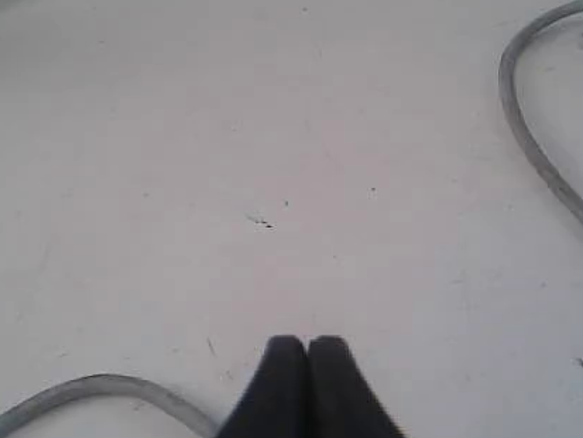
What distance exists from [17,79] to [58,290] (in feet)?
0.64

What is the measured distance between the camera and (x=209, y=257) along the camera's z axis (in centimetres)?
30.8

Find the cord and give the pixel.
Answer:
(568,197)

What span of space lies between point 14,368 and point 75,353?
0.02 metres

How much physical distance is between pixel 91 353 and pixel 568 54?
11.36 inches

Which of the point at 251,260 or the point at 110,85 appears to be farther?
the point at 110,85

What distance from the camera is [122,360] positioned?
276mm

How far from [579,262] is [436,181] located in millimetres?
73

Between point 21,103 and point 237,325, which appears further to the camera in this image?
point 21,103

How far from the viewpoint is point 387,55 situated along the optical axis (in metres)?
0.40

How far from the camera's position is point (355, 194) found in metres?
0.32

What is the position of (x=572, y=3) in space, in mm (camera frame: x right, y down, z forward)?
(164, -126, 406)

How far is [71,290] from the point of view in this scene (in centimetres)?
30.7

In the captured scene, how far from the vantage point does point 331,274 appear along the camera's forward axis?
0.955 ft

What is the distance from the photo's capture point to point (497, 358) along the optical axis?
0.828ft

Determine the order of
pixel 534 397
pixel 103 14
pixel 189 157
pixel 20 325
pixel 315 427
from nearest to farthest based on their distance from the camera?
pixel 315 427, pixel 534 397, pixel 20 325, pixel 189 157, pixel 103 14

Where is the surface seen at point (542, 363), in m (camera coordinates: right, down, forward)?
(0.089, 0.051, 0.248)

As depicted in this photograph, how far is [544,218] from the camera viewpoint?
0.30 meters
